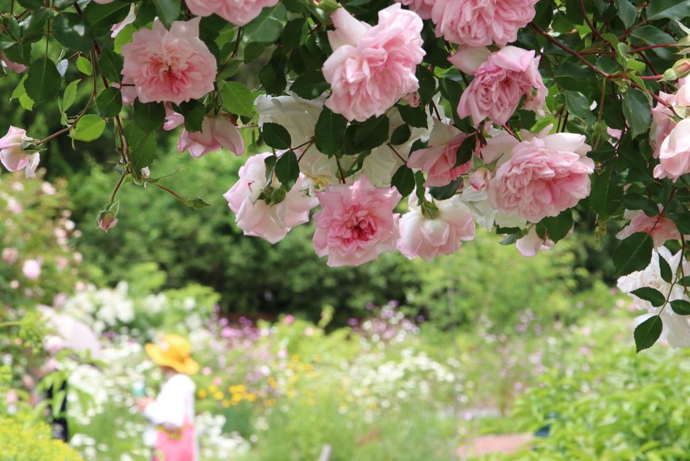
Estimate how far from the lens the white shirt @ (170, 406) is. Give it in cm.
479.9

